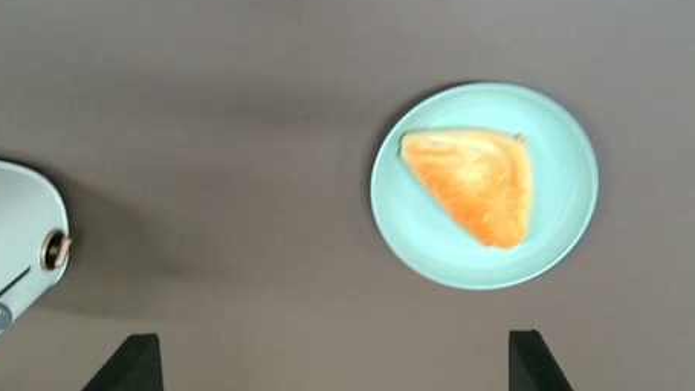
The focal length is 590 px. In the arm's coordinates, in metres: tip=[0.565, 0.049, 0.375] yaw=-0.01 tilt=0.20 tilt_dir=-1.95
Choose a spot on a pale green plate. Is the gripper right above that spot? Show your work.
Pale green plate: at (434, 246)
Spot straight below the gripper: (398, 52)
Gap right in the picture ≈ 0.033 m
Gap up in the picture ≈ -0.185 m
Picture right, in the arm's axes = (cos(yaw), sin(yaw)) = (cos(-0.01), sin(-0.01)) = (1.000, -0.010)
Picture up, in the arm's axes = (-sin(yaw), cos(yaw)) = (0.010, 1.000)
Move = gap right * picture right + gap up * picture up = 0.033 * (1.000, -0.010) + (-0.185) * (0.010, 1.000) = (0.031, -0.185) m
Target = tip + move = (0.565, 0.049) + (0.031, -0.185) = (0.596, -0.136) m
Length of the move = sqrt(0.031^2 + (-0.185)^2) = 0.188 m
Lined up (within 0.02 m)? 0.188 >= 0.02, so no
